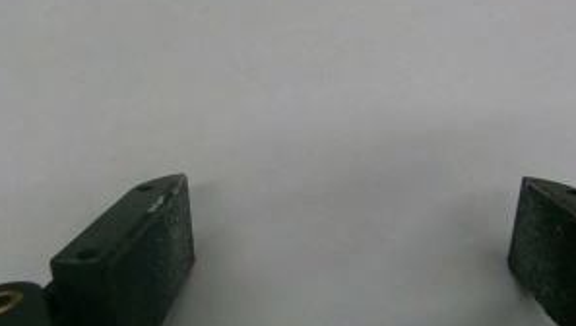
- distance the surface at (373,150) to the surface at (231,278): 2 inches
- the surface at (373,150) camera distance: 5 inches
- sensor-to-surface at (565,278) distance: 3 inches
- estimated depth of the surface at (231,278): 4 inches
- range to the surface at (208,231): 4 inches
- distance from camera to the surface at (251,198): 5 inches
